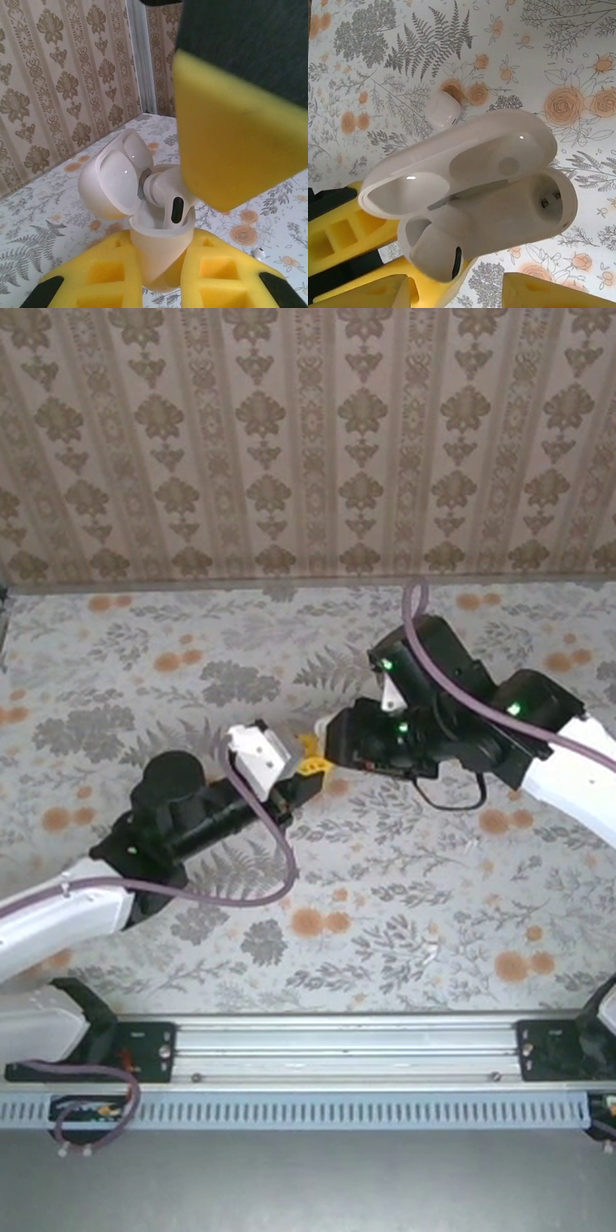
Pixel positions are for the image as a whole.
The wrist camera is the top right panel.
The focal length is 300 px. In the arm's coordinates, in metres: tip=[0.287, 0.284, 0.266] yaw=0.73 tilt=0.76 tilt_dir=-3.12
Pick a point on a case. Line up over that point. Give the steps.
Case: at (512, 211)
Spot straight below the gripper: (456, 286)
Offset right in the picture ≈ 0.014 m
Offset up in the picture ≈ 0.023 m
Picture right, in the arm's axes = (cos(yaw), sin(yaw)) = (cos(0.73), sin(0.73)) = (0.745, 0.667)
Picture up, in the arm's axes = (-sin(yaw), cos(yaw)) = (-0.667, 0.745)
Move = offset right × picture right + offset up × picture up = 0.014 × (0.745, 0.667) + 0.023 × (-0.667, 0.745) = (-0.005, 0.026) m
Goal = tip + move = (0.287, 0.284) + (-0.005, 0.026) = (0.282, 0.310) m
Distance to move = √((-0.005)² + 0.026²) = 0.026 m
Lined up already (within 0.02 m)? 0.026 ≥ 0.02, so no
